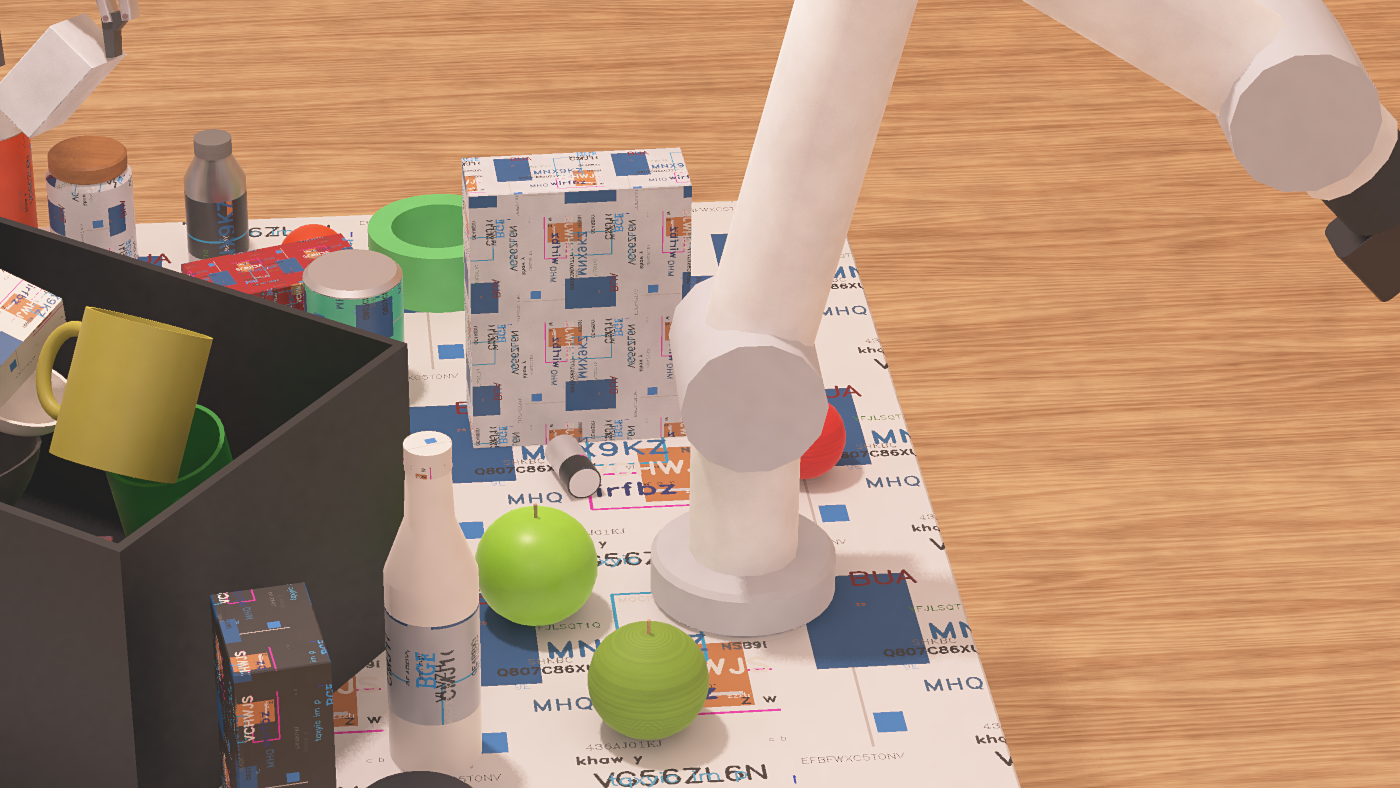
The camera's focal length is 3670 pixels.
depth to the battery at (x=573, y=466) = 2.6 meters
pixel (x=787, y=234) observed depth = 2.4 meters
the bottle at (x=215, y=198) to the box at (x=56, y=75) straight line = 0.3 meters
the box at (x=56, y=75) compared to pixel (x=264, y=638), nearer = pixel (x=264, y=638)
